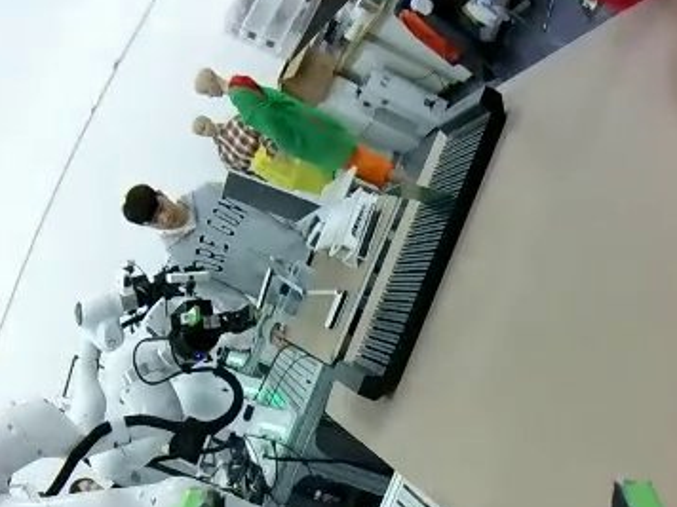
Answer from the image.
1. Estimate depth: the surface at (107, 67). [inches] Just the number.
204.9
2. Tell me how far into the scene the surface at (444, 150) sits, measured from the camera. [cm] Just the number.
113.1
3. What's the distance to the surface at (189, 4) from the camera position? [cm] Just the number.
526.3
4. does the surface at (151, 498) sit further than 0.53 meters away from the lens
yes
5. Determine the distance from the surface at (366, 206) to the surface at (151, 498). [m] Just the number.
1.612
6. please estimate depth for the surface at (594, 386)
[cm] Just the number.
49.5
